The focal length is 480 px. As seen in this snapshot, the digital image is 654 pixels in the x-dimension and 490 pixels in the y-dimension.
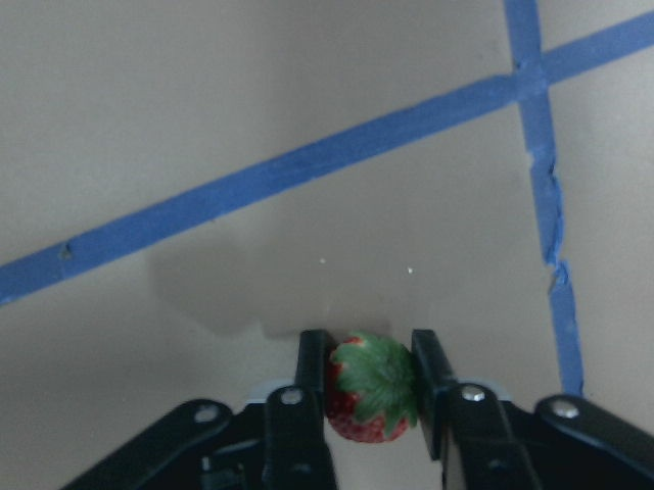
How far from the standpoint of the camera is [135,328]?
137 mm

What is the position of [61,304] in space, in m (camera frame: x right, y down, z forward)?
(-0.075, 0.017, 0.130)

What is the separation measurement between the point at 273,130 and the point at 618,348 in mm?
158

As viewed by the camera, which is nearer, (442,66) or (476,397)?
(476,397)

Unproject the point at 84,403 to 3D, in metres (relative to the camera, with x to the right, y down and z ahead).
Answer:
(-0.075, 0.048, 0.142)

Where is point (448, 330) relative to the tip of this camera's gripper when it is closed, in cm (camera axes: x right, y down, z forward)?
(2.7, -0.9, 0.4)

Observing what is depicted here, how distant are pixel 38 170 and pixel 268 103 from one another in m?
0.059

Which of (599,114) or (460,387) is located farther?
(599,114)

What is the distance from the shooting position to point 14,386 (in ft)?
0.442

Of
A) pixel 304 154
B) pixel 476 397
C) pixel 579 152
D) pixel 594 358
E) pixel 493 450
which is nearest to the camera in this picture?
pixel 493 450

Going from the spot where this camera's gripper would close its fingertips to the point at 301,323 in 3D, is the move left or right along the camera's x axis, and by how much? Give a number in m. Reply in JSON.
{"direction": "left", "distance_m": 0.022}

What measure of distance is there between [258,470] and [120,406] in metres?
0.084

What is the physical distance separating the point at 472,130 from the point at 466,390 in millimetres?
74

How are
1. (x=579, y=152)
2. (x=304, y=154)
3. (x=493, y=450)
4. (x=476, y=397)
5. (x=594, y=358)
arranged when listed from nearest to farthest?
(x=493, y=450), (x=476, y=397), (x=304, y=154), (x=579, y=152), (x=594, y=358)

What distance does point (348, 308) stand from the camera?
0.151 m

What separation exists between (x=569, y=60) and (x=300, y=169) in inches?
3.39

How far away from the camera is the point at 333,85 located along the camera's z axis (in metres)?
0.127

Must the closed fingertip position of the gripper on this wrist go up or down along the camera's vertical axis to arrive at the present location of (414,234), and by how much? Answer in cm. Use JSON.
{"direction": "up", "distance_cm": 4.1}

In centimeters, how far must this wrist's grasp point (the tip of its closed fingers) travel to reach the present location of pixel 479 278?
4.6

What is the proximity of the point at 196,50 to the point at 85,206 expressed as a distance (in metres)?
0.049

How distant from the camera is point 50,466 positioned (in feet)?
0.479

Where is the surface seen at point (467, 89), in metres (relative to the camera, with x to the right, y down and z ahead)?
(0.038, -0.044, 0.136)

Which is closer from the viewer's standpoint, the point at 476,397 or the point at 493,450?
the point at 493,450

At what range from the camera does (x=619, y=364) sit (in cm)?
19.1

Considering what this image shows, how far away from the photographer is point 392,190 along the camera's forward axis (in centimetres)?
14.1

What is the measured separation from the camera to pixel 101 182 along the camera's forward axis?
0.122 metres

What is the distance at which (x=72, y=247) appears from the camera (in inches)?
4.94
